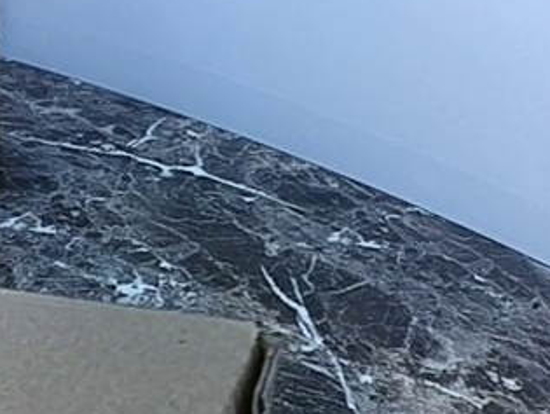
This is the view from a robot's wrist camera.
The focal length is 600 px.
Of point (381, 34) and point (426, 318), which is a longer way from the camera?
point (381, 34)
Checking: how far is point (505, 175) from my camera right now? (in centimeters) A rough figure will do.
about 52 cm
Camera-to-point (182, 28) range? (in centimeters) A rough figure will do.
about 60 cm
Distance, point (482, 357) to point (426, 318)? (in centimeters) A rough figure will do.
about 5 cm
